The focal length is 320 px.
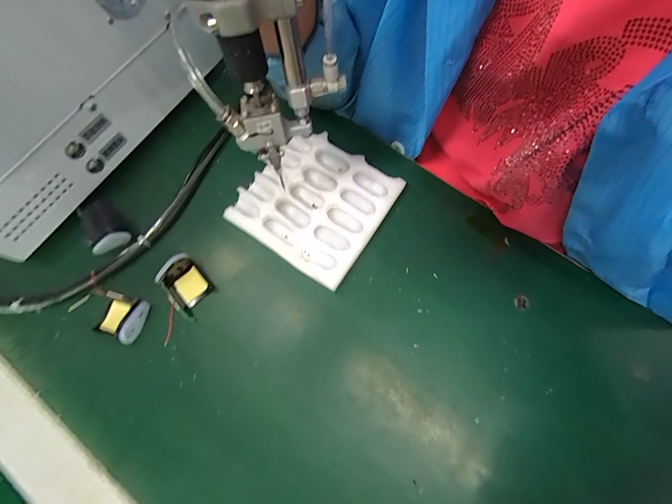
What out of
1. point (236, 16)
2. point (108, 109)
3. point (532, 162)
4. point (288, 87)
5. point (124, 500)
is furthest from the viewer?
point (108, 109)

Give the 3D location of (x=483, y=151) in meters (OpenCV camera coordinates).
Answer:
(0.140, -0.095, 0.306)

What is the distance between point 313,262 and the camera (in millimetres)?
311

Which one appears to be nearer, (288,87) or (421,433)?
(288,87)

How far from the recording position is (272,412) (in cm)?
28.3

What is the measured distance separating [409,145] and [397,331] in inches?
7.76

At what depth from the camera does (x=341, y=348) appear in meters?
0.296

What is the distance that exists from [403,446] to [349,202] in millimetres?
221

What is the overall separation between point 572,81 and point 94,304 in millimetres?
423

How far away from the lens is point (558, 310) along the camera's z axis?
0.979 feet

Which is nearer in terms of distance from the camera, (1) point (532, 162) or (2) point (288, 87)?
(2) point (288, 87)

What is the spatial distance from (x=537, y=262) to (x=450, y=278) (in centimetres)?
8.6

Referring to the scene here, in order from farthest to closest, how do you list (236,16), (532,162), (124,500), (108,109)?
(108,109) > (124,500) > (532,162) > (236,16)

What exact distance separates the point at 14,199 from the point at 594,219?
1.474 feet

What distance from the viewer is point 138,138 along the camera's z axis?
13.26 inches

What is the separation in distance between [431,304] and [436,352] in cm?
4.2

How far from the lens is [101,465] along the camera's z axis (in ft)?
0.858

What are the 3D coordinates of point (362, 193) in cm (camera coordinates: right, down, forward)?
(2.7, -5.9, 32.3)

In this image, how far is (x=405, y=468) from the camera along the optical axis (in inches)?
10.29

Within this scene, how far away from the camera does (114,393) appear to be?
27.8cm

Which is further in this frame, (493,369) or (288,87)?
(493,369)

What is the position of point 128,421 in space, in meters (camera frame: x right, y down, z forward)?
(-0.175, 0.142, 0.272)

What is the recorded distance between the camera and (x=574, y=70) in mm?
202
